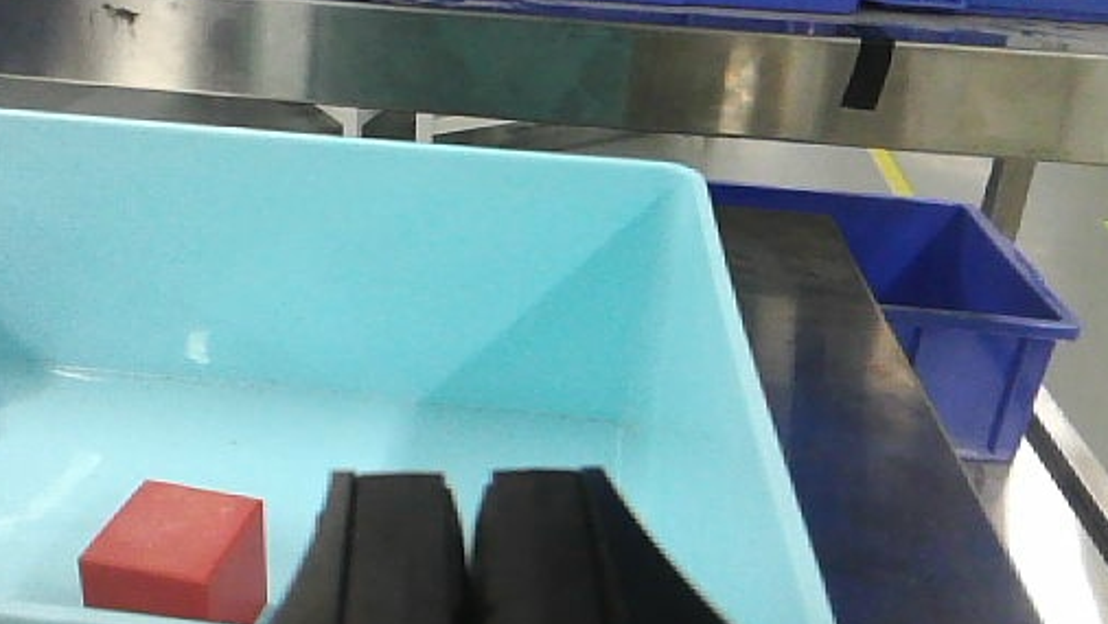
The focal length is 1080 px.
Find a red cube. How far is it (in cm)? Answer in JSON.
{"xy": [174, 555], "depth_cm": 26.8}
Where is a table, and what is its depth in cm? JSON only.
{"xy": [859, 506], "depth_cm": 37.1}
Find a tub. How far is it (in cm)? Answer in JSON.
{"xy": [423, 287], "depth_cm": 38.3}
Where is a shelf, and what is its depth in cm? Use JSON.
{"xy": [531, 55], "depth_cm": 57.7}
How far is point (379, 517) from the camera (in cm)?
9.9
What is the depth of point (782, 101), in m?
0.57
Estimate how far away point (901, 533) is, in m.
0.36
